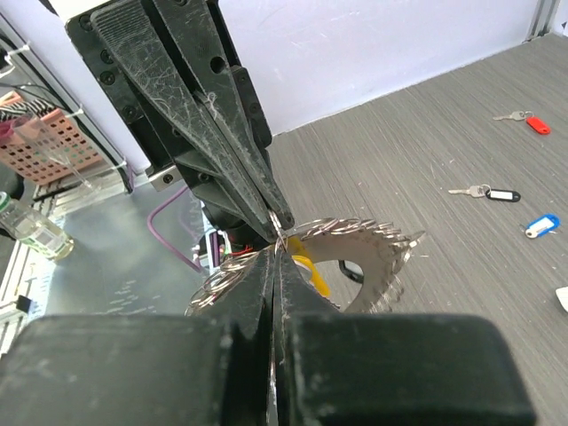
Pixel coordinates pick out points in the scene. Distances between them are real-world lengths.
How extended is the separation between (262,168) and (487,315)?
43.6 cm

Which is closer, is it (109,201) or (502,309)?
(502,309)

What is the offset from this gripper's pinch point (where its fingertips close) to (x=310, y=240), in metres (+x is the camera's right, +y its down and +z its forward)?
(0.017, -0.007, 0.013)

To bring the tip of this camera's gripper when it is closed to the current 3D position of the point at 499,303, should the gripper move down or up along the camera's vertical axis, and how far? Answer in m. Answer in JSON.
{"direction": "down", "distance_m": 0.097}

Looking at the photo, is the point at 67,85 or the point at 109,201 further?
the point at 109,201

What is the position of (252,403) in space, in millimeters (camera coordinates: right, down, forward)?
(-5, 35, 66)

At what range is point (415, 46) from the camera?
0.77m

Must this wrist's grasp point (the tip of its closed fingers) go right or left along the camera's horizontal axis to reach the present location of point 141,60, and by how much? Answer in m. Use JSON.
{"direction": "left", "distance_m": 0.058}

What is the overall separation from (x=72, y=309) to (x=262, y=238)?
381mm

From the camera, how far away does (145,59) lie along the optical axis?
15.1 centimetres

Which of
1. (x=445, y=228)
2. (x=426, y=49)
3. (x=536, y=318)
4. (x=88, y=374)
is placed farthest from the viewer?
(x=426, y=49)

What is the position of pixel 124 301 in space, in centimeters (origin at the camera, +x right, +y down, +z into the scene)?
(-27.6, 15.1, 62.0)

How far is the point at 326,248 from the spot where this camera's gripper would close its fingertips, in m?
0.03

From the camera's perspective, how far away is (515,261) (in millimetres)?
484

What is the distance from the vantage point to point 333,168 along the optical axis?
68.5cm

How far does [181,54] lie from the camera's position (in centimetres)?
15.5

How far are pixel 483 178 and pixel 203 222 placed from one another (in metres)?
0.51

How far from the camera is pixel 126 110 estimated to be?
176 mm

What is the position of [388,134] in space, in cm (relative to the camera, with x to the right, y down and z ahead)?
(22.0, -16.6, 70.0)

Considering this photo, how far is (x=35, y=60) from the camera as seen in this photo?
0.60 m

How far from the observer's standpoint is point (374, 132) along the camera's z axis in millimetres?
715

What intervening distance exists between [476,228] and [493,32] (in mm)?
542

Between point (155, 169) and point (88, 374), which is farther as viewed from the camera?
point (155, 169)

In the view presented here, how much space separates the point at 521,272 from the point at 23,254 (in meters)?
0.96

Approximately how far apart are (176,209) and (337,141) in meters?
0.37

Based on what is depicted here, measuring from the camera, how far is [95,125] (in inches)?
28.53

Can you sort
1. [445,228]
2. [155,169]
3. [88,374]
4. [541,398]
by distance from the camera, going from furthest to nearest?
[445,228]
[541,398]
[155,169]
[88,374]
